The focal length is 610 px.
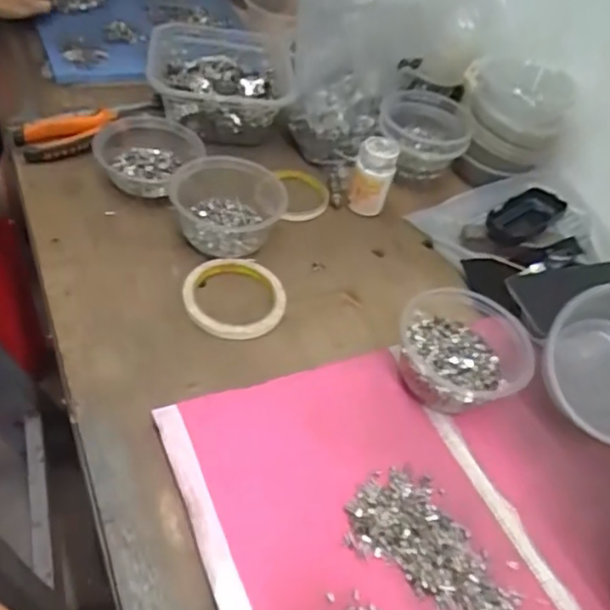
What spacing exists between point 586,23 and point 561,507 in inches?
28.84

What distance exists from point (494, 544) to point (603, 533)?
91 mm

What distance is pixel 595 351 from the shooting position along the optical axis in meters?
0.578

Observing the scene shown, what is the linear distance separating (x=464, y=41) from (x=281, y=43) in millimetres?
246

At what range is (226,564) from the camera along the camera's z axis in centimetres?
42.4

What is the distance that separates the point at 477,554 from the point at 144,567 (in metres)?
0.243

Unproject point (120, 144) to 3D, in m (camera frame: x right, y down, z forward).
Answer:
(-0.216, -0.187, 0.712)

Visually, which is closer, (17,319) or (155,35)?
(155,35)

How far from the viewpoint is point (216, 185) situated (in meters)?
0.665

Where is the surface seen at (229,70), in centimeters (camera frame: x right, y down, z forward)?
(-9.5, -29.7, 77.4)

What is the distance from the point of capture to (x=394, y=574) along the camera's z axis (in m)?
0.436

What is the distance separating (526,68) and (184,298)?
490 millimetres

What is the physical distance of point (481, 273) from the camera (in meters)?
0.684

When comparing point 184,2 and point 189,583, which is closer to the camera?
point 189,583

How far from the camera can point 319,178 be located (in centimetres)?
75.8

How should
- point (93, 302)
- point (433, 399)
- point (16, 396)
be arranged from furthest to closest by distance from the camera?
point (16, 396) > point (93, 302) > point (433, 399)

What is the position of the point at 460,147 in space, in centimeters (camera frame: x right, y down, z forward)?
(18.8, -19.0, 73.5)

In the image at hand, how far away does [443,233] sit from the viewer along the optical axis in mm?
737

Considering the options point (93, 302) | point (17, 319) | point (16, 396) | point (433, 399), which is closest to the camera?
point (433, 399)

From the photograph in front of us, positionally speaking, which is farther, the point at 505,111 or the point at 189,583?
the point at 505,111

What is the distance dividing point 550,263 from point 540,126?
0.173 metres

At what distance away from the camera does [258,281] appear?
61.5 cm

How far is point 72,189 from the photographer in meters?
0.672
